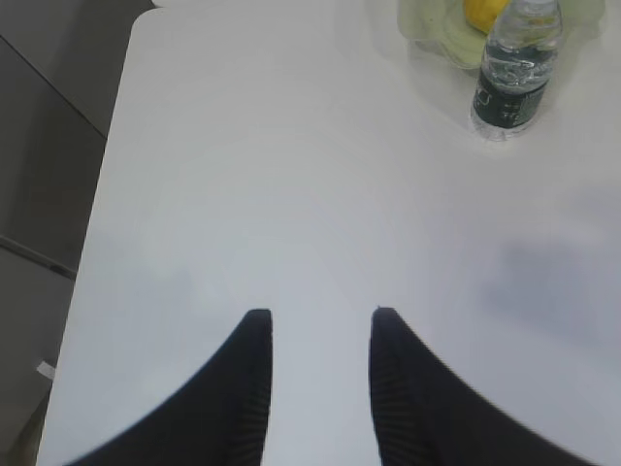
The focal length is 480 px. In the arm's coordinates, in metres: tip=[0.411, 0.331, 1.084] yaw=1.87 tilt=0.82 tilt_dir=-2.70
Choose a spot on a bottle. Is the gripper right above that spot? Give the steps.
Bottle: at (525, 38)
Going straight down, the gripper lands at: (368, 413)
Error right in the image ≈ 0.138 m
Error up in the image ≈ 0.269 m
Image right, in the arm's axes = (cos(yaw), sin(yaw)) = (cos(1.87), sin(1.87)) = (-0.295, 0.956)
Image up, in the arm's axes = (-sin(yaw), cos(yaw)) = (-0.956, -0.295)
Move = error right · image right + error up · image up = 0.138 · (-0.295, 0.956) + 0.269 · (-0.956, -0.295) = (-0.298, 0.053) m
New position = tip + move = (0.411, 0.331) + (-0.298, 0.053) = (0.113, 0.384) m
Distance to move = √((-0.298)² + 0.053²) = 0.303 m
Lined up (within 0.02 m)? 0.303 ≥ 0.02, so no
